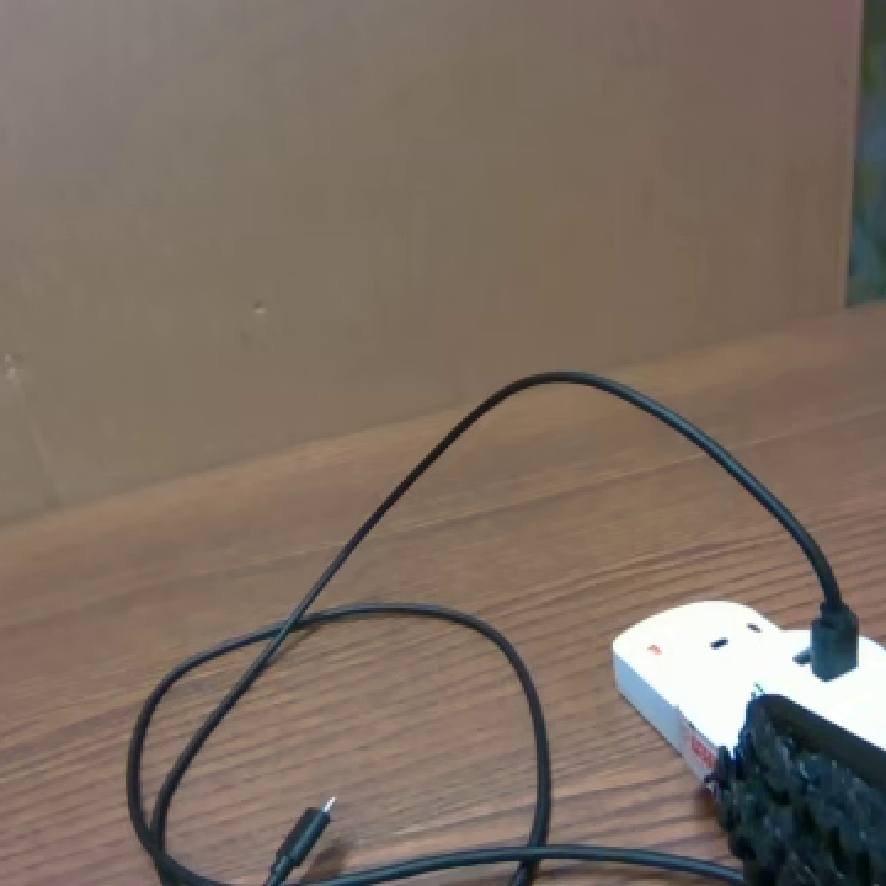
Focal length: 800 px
**Question:** Where is the white adapter seen at <707, 653> left-right relative to the gripper fingers, and how far? (Unit: cm) Use signs: + is right.
**Answer:** 13.7

**Question:** Along the gripper's pointing direction, how far is the fingertip plane from the white adapter seen at <707, 653>? (Unit: cm)
**Answer:** 17.7

